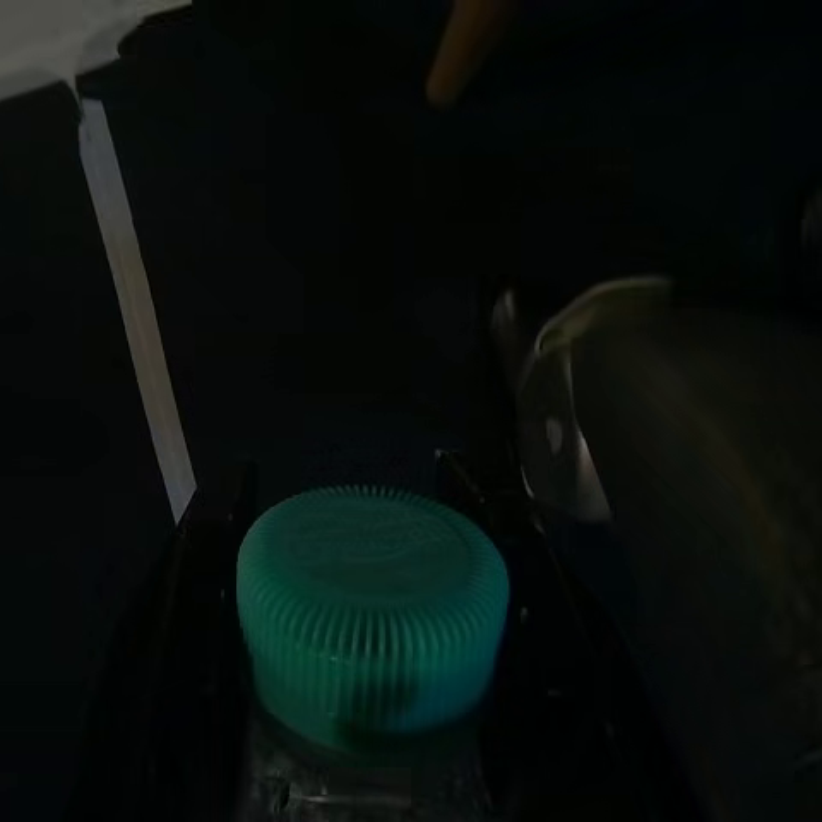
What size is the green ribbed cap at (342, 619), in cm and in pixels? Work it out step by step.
Actual size ≈ 2.7 cm
Edge pixels: (245, 641), (507, 583)
Apparent size = √((507 - 245)² + (641 - 583)²) = 268 px
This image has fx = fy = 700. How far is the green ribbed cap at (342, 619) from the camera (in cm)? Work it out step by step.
Distance from the camera = focal length × actual size / apparent size = 700 × 2.7 / 268 = 7.1 cm
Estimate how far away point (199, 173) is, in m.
0.589
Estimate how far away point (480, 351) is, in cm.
58.9
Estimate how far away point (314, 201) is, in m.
0.582
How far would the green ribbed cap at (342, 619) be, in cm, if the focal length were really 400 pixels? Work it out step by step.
Distance from the camera = focal length × actual size / apparent size = 400 × 2.7 / 268 = 4.0 cm
